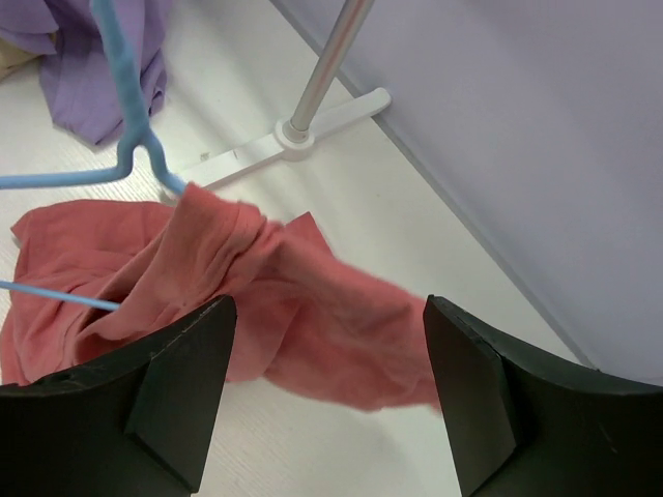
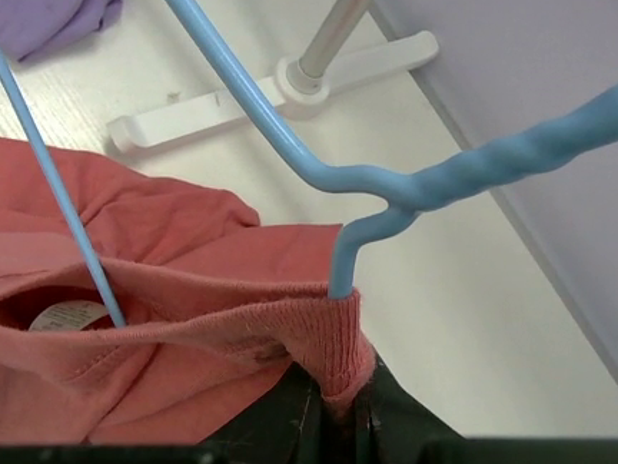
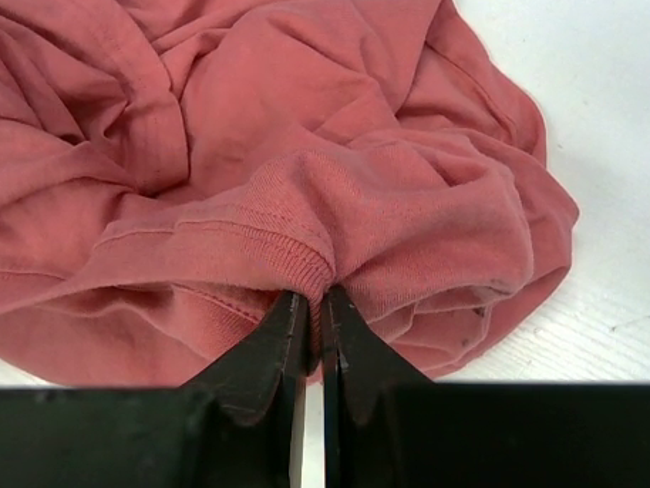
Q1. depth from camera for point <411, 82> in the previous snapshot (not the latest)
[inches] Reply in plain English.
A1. Point <411, 82> in the previous snapshot (not the latest) lies at roughly 25.0 inches from the camera.

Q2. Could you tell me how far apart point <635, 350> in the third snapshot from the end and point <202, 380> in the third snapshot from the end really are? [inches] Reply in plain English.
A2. The actual distance between point <635, 350> in the third snapshot from the end and point <202, 380> in the third snapshot from the end is close to 28.3 inches.

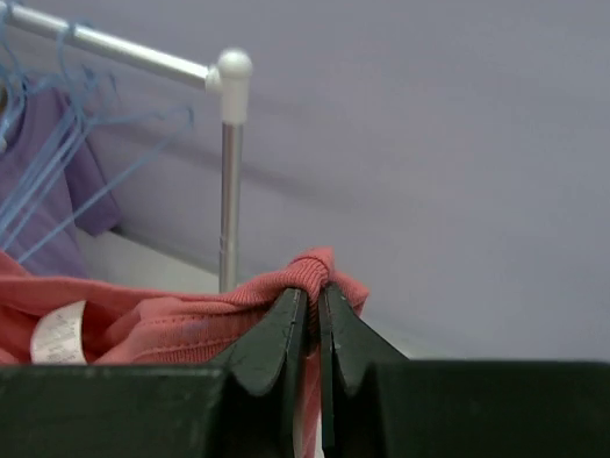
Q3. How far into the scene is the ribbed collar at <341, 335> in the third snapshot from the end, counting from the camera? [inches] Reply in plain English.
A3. From the lens, the ribbed collar at <341, 335> in the third snapshot from the end is about 4.1 inches away.

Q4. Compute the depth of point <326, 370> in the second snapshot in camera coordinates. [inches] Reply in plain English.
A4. The range from the camera to point <326, 370> in the second snapshot is 4.2 inches.

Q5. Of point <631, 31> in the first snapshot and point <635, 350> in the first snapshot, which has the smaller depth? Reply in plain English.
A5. Point <631, 31> in the first snapshot and point <635, 350> in the first snapshot differ in depth, and the closer of them is point <631, 31> in the first snapshot.

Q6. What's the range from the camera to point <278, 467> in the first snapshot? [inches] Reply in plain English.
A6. In camera coordinates, point <278, 467> in the first snapshot has a depth of 17.0 inches.

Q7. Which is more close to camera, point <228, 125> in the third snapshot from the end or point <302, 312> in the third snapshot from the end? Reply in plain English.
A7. Of point <228, 125> in the third snapshot from the end and point <302, 312> in the third snapshot from the end, the camera is closer to point <302, 312> in the third snapshot from the end.

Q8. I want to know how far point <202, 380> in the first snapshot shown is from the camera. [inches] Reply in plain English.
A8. Point <202, 380> in the first snapshot shown has a depth from the camera of 4.5 inches.

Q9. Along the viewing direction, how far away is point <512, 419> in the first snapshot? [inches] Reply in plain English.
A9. Looking through the camera, point <512, 419> in the first snapshot is about 3.0 inches away.

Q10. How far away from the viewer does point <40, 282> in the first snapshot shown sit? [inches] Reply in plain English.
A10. Point <40, 282> in the first snapshot shown has a depth from the camera of 14.2 inches.

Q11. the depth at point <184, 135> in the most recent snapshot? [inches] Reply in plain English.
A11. The image puts point <184, 135> in the most recent snapshot at a depth of 28.3 inches.

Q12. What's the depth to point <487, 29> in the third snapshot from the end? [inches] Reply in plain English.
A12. Point <487, 29> in the third snapshot from the end is at a depth of 23.1 inches.

